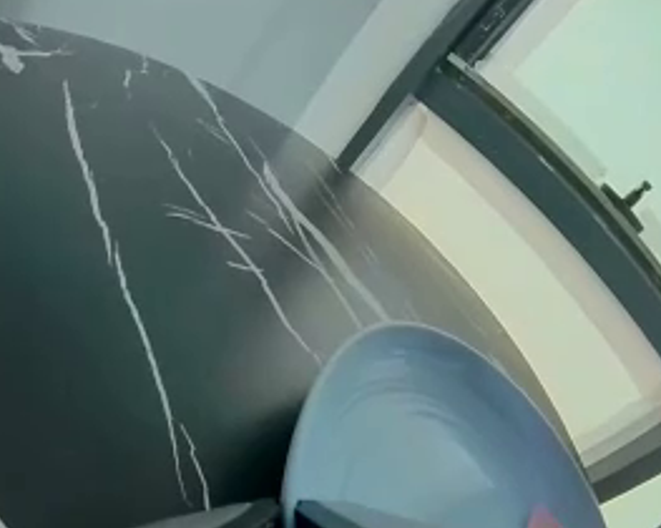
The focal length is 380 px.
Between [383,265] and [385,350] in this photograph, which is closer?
[385,350]

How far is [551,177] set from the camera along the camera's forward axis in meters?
0.649

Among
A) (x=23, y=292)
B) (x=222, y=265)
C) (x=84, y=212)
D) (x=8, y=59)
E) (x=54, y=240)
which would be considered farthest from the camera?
(x=8, y=59)

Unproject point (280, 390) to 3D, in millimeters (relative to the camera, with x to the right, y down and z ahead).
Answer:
(-22, 56, 159)

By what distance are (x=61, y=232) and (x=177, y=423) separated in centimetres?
10.1

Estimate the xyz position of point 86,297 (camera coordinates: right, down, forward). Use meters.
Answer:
(-0.095, 0.011, 0.130)

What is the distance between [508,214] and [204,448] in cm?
75.6

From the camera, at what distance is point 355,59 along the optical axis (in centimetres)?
47.8

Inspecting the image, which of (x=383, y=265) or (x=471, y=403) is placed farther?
(x=383, y=265)

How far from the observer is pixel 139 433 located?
0.347ft

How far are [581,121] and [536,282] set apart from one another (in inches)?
12.90

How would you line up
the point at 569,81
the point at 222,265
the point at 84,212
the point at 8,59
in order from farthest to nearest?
the point at 569,81, the point at 8,59, the point at 222,265, the point at 84,212

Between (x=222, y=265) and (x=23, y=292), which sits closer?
(x=23, y=292)

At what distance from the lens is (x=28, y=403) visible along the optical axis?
0.089 meters

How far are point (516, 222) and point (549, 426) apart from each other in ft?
1.909

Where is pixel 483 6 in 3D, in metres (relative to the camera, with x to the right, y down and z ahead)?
(0.267, -0.443, 0.587)

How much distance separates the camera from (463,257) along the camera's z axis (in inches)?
31.46

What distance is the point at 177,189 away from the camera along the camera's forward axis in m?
0.225

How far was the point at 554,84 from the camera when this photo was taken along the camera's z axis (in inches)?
26.34

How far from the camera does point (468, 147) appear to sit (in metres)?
0.707

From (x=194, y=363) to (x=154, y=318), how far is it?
2.6 cm

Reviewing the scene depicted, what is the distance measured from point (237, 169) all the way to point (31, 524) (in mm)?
275

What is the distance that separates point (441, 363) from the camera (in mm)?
215
